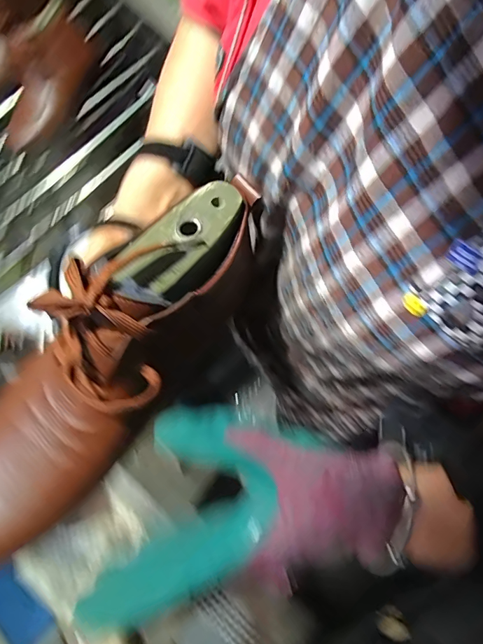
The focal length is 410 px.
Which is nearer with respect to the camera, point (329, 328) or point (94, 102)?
point (329, 328)

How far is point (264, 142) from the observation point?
0.871ft

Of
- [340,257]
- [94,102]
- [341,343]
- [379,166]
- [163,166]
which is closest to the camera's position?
[379,166]

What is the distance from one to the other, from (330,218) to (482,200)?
0.085 m

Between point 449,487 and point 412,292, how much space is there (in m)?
0.120

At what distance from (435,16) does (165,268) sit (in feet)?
0.571

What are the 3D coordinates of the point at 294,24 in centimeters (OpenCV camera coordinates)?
(2.9, -16.0, 21.4)

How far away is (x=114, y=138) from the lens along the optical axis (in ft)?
2.746

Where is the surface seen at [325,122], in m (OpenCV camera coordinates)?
(0.046, -0.108, 0.216)

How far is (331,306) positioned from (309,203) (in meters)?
0.067

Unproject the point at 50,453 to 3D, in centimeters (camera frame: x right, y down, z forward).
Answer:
(-11.8, 8.2, 25.9)

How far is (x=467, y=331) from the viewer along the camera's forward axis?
19.4cm

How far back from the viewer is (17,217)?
80.0 cm

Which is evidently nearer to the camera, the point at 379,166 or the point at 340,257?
the point at 379,166

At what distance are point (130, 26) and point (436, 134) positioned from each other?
3.083 ft

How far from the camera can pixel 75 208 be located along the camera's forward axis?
80.6cm

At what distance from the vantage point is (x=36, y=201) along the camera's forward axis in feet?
2.626

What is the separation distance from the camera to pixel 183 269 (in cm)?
24.3

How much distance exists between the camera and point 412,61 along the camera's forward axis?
0.168 metres

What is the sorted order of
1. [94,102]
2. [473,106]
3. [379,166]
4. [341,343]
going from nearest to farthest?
[473,106] → [379,166] → [341,343] → [94,102]

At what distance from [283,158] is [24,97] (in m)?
0.797

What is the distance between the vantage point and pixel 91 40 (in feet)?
2.735

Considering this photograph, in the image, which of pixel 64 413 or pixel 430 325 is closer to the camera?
pixel 430 325
